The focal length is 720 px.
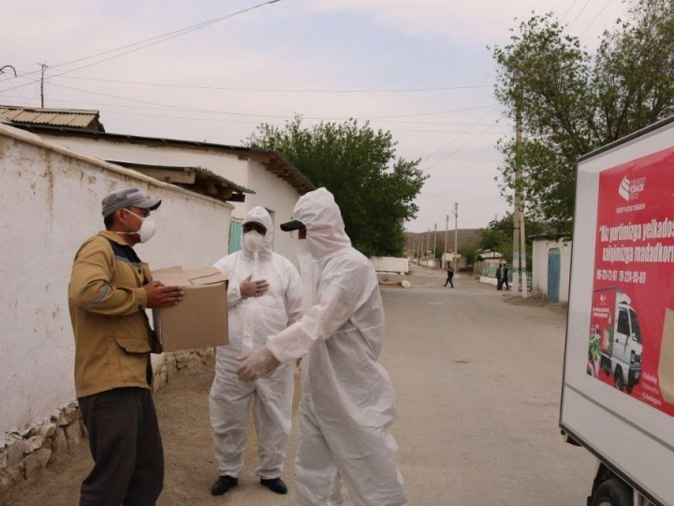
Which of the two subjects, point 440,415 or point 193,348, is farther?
point 440,415

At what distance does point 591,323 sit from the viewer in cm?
393

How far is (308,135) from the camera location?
29.2 m

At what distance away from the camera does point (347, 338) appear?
4010 mm

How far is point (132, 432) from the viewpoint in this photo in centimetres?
373

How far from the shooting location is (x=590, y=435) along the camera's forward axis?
12.8ft

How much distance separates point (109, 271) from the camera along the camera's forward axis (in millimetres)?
3636

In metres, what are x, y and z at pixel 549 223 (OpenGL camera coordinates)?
(6.60, 0.92, -22.24)

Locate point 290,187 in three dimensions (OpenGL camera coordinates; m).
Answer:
(-1.40, 1.98, -22.23)

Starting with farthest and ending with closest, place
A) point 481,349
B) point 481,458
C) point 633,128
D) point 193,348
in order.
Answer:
1. point 633,128
2. point 481,349
3. point 481,458
4. point 193,348

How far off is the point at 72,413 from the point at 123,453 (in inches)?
96.6

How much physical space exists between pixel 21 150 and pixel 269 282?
1953 millimetres

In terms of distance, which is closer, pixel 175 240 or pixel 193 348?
pixel 193 348

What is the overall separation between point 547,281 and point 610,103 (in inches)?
408

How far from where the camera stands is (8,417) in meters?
4.92

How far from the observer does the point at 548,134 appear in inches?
822

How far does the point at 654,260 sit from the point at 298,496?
2.32 meters

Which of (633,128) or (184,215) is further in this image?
(633,128)

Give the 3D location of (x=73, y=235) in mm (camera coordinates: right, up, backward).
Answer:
(-2172, 140, -6104)

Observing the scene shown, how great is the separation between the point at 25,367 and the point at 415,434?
11.9ft

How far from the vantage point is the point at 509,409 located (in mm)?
8166

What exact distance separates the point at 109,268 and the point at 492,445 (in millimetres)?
4268

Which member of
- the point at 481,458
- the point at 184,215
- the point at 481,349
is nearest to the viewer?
the point at 481,458
